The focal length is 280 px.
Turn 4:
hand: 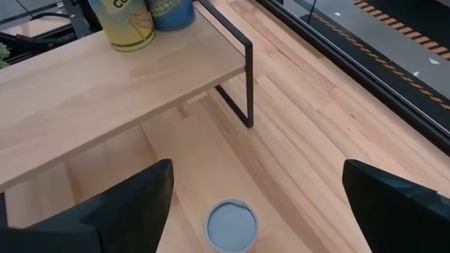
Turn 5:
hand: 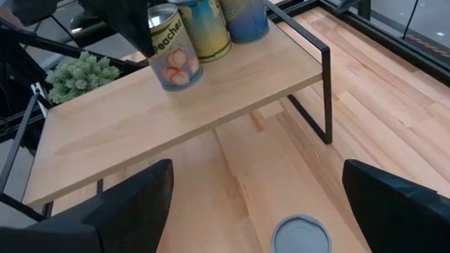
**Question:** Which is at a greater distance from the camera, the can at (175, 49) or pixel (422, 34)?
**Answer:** Between the can at (175, 49) and pixel (422, 34), the greater distance from the camera belongs to pixel (422, 34).

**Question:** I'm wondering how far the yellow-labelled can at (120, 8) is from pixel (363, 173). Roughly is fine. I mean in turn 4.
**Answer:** Pixel (363, 173) and the yellow-labelled can at (120, 8) sit about 14 in from each other.

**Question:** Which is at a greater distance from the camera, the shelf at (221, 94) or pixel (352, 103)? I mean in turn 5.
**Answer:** Of the shelf at (221, 94) and pixel (352, 103), the one sitting further away is pixel (352, 103).

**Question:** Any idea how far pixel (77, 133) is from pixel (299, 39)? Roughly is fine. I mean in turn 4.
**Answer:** The estimated distance from pixel (299, 39) to pixel (77, 133) is 19 in.

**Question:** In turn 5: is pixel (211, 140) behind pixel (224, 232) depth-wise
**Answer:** yes

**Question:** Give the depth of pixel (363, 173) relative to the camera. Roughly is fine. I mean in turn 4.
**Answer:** Measured from the camera, pixel (363, 173) is 4 in away.

